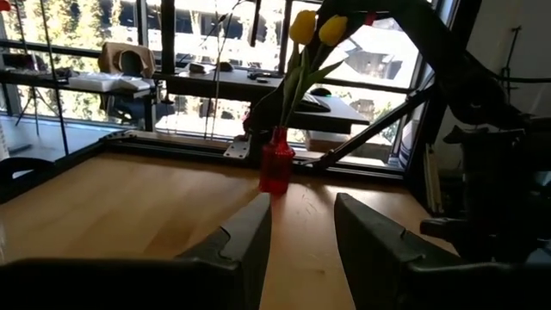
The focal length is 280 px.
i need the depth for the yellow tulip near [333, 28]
The estimated depth of the yellow tulip near [333, 28] from the camera is 44.0 centimetres.

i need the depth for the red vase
The estimated depth of the red vase from the camera is 53.3 centimetres.

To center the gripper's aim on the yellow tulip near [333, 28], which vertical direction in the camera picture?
Aiming the end effector at the yellow tulip near [333, 28] requires, in the camera image, a move up.

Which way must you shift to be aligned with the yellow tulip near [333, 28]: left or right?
In the photo, the yellow tulip near [333, 28] is found to the right of the gripper.

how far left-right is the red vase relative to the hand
The off-center distance of the red vase from the gripper centerline is 1.1 centimetres to the left.

